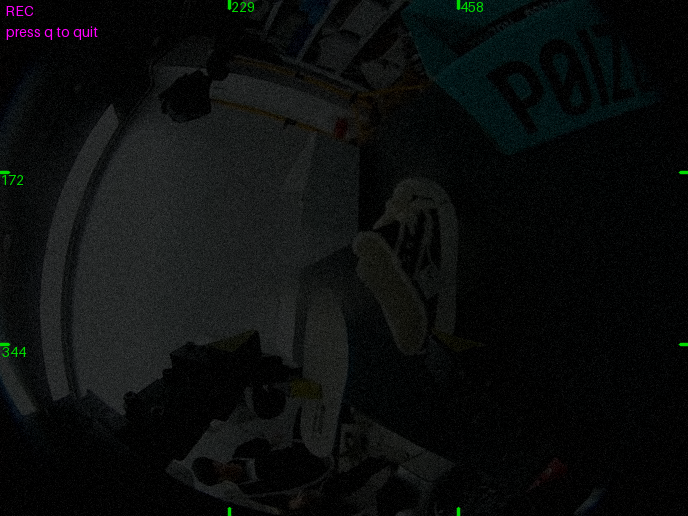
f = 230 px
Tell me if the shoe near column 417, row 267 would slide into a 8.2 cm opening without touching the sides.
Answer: Nope.
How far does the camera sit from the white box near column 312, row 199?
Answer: 49.1 cm.
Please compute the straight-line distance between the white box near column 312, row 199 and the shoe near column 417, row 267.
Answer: 31.8 cm.
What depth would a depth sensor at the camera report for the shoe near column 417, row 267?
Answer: 25.1 cm.
